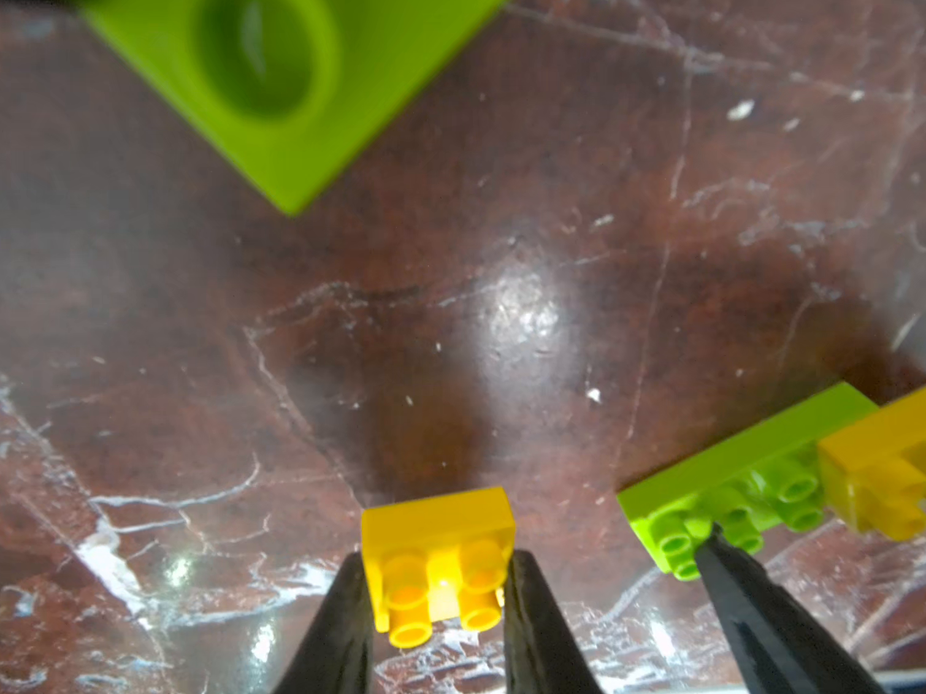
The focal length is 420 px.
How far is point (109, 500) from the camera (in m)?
0.10
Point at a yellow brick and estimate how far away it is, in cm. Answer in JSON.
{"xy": [436, 545], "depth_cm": 8.4}
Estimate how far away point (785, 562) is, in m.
0.15
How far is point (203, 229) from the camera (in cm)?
7.2
